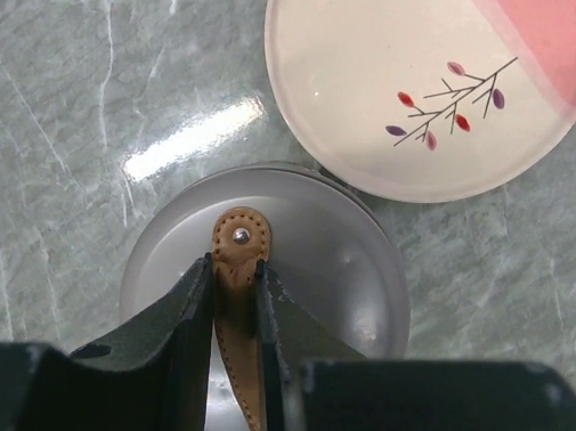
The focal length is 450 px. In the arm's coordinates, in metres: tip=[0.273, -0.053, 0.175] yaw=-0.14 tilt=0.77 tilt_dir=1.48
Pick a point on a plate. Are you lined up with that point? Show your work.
Plate: pixel (432, 65)
Spot straight below the gripper: (237, 270)
Offset right in the image ~ 0.109 m
Offset up in the image ~ 0.099 m
Image right, in the arm's axes = (cos(yaw), sin(yaw)) = (cos(-0.14), sin(-0.14)) = (0.990, -0.140)
Image up, in the arm's axes = (-sin(yaw), cos(yaw)) = (0.140, 0.990)
Move = offset right * image right + offset up * image up = 0.109 * (0.990, -0.140) + 0.099 * (0.140, 0.990) = (0.122, 0.083) m
New position = tip + move = (0.273, -0.053) + (0.122, 0.083) = (0.395, 0.030) m
Length of the move = sqrt(0.122**2 + 0.083**2) = 0.148 m
Lined up (within 0.02 m)? 0.148 >= 0.02, so no
